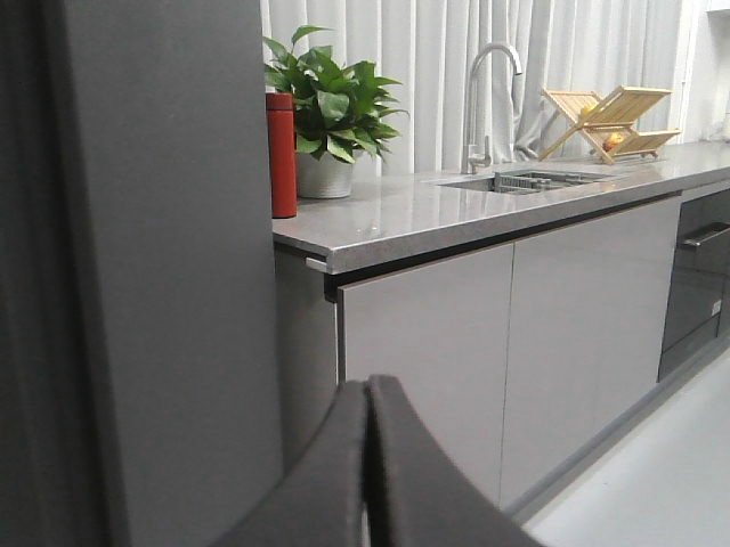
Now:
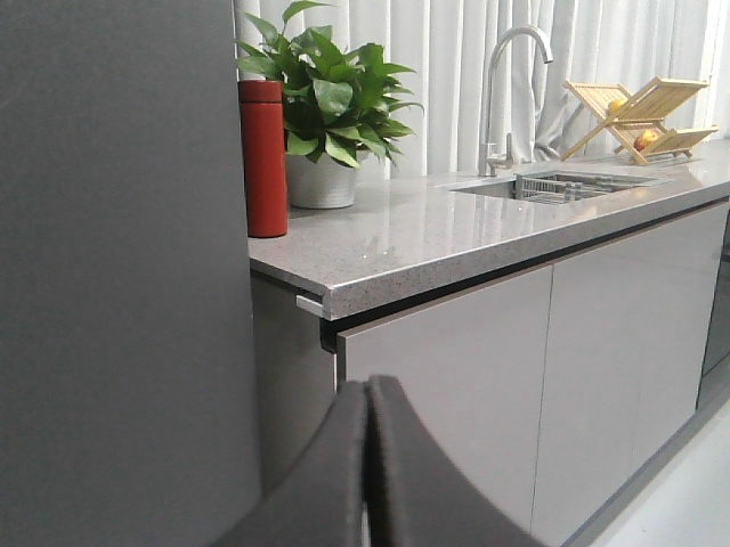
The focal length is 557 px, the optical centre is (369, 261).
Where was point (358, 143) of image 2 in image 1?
[354, 143]
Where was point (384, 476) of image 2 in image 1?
on the gripper
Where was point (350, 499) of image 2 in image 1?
on the gripper
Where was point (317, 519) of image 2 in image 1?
on the gripper
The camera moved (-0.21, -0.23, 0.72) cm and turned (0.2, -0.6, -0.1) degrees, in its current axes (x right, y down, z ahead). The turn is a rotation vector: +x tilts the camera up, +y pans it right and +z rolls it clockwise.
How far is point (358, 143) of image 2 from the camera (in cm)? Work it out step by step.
In image 1: (354, 143)
Lens distortion: small
Corrected for the turn = (354, 143) rotated by (-0.2, 0.6, 0.1) degrees = (360, 145)
Disparity in x = 360 − 358 = 2 px, too small to triangulate
Depth by eye ≈ 106.5 cm
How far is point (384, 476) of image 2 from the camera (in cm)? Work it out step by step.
In image 1: it moves with the camera, so can't triangulate
Depth by eye ≈ 8.0 cm
